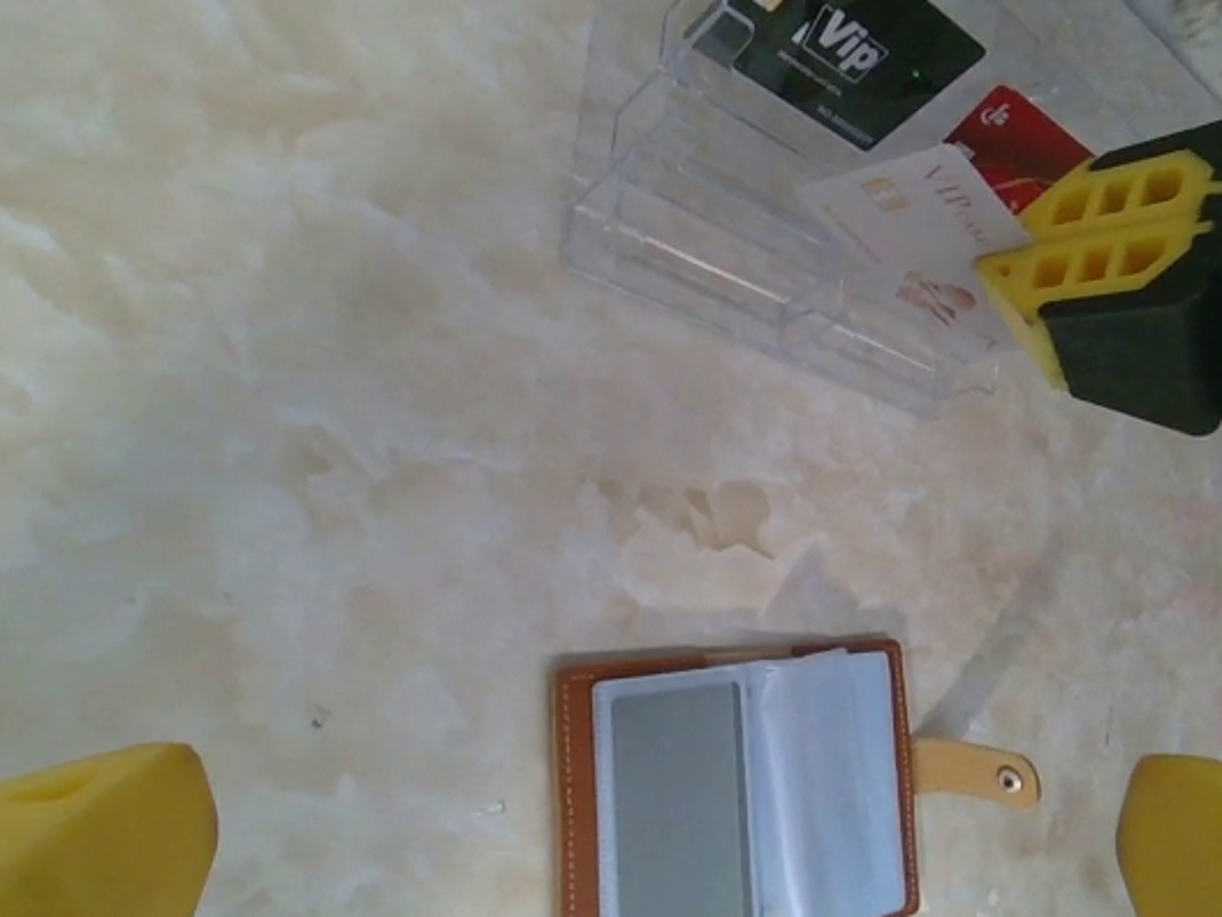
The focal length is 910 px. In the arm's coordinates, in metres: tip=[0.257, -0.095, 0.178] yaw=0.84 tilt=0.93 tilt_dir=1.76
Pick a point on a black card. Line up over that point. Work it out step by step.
Black card: pixel (850, 45)
Where the gripper would land: (235, 726)
Gap right in the picture: about 0.139 m
Gap up in the picture: about 0.208 m
Picture right, in the arm's axes = (cos(yaw), sin(yaw)) = (cos(0.84), sin(0.84)) = (0.667, 0.745)
Picture up, in the arm's axes = (-sin(yaw), cos(yaw)) = (-0.745, 0.667)
Move = gap right * picture right + gap up * picture up = 0.139 * (0.667, 0.745) + 0.208 * (-0.745, 0.667) = (-0.062, 0.242) m
New position = tip + move = (0.257, -0.095) + (-0.062, 0.242) = (0.195, 0.147) m
Length of the move = sqrt((-0.062)^2 + 0.242^2) = 0.250 m
Lined up before the move (within 0.02 m)? 0.250 >= 0.02, so no
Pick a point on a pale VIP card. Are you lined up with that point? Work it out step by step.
Pale VIP card: pixel (917, 218)
Where the gripper would land: (235, 726)
Gap right in the picture: about 0.128 m
Gap up in the picture: about 0.132 m
Picture right, in the arm's axes = (cos(yaw), sin(yaw)) = (cos(0.84), sin(0.84)) = (0.667, 0.745)
Picture up, in the arm's axes = (-sin(yaw), cos(yaw)) = (-0.745, 0.667)
Move = gap right * picture right + gap up * picture up = 0.128 * (0.667, 0.745) + 0.132 * (-0.745, 0.667) = (-0.013, 0.183) m
New position = tip + move = (0.257, -0.095) + (-0.013, 0.183) = (0.244, 0.088) m
Length of the move = sqrt((-0.013)^2 + 0.183^2) = 0.183 m
Lined up (within 0.02 m)? 0.183 >= 0.02, so no
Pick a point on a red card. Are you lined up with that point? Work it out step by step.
Red card: pixel (1010, 137)
Where the gripper would land: (235, 726)
Gap right in the picture: about 0.212 m
Gap up in the picture: about 0.199 m
Picture right, in the arm's axes = (cos(yaw), sin(yaw)) = (cos(0.84), sin(0.84)) = (0.667, 0.745)
Picture up, in the arm's axes = (-sin(yaw), cos(yaw)) = (-0.745, 0.667)
Move = gap right * picture right + gap up * picture up = 0.212 * (0.667, 0.745) + 0.199 * (-0.745, 0.667) = (-0.007, 0.291) m
New position = tip + move = (0.257, -0.095) + (-0.007, 0.291) = (0.250, 0.196) m
Length of the move = sqrt((-0.007)^2 + 0.291^2) = 0.291 m
Lined up (within 0.02 m)? 0.291 >= 0.02, so no
